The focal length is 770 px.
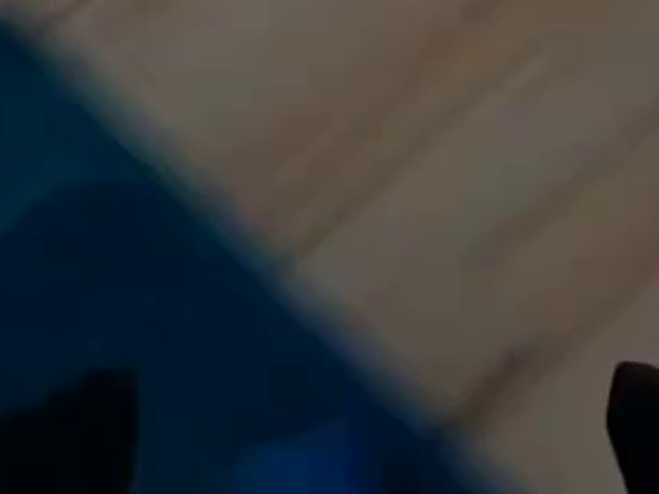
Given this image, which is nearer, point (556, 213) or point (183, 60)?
point (556, 213)

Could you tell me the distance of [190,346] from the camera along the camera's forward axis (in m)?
0.20

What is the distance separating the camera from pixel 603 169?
0.22 metres

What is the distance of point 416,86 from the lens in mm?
234

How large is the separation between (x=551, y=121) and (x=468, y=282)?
0.183ft

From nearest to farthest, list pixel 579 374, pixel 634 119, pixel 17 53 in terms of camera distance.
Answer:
pixel 17 53 < pixel 579 374 < pixel 634 119

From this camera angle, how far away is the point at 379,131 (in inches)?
9.07

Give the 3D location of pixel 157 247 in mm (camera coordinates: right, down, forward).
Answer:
(-47, 0, 206)

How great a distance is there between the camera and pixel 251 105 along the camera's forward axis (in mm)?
235

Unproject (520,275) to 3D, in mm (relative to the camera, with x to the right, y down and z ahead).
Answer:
(53, 8, 215)

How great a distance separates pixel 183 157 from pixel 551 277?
113 mm

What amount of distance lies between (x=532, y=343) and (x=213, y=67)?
127 mm

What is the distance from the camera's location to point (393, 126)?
0.23m

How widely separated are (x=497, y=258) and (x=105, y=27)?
0.14 metres

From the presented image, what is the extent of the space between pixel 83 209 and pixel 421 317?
0.321ft

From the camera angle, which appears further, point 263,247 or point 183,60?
point 183,60

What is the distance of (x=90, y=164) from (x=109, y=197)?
10 mm

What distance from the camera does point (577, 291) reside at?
0.697ft

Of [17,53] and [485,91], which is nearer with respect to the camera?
[17,53]

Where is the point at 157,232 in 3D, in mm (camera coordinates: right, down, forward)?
(-47, -4, 207)

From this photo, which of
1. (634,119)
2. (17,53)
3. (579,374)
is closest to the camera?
(17,53)

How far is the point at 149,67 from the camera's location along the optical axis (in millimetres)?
240

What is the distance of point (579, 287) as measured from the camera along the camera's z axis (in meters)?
0.21
